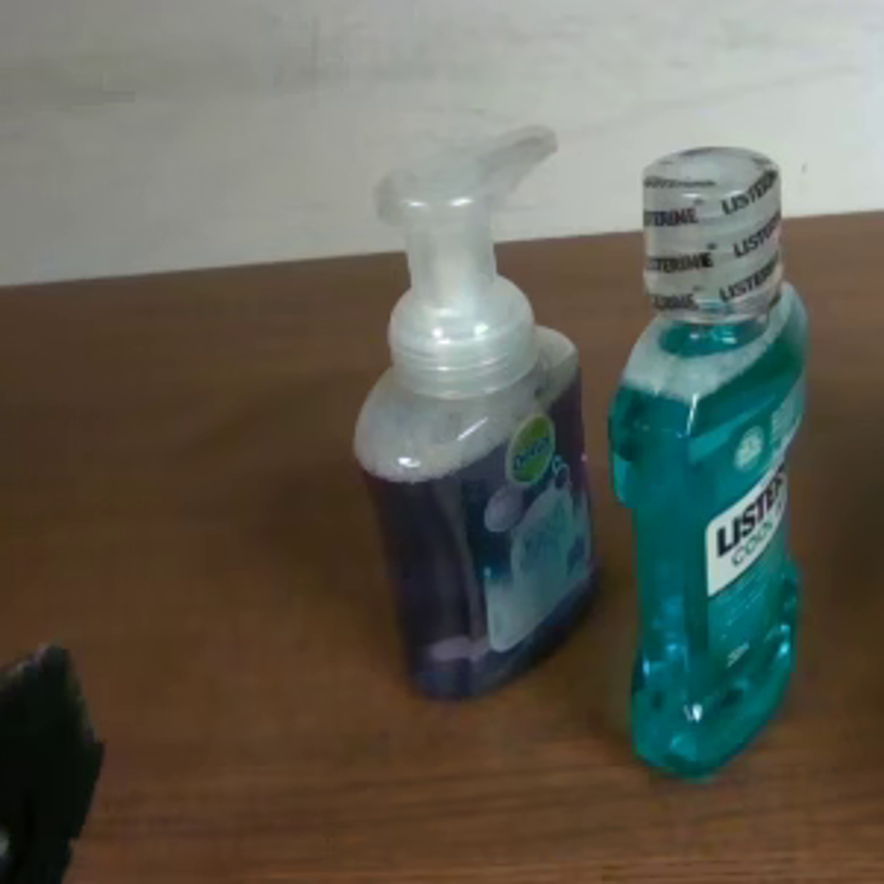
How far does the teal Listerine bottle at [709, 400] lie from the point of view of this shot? The camera is 211 mm from the teal Listerine bottle at [709, 400].
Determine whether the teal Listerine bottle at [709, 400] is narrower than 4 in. Yes
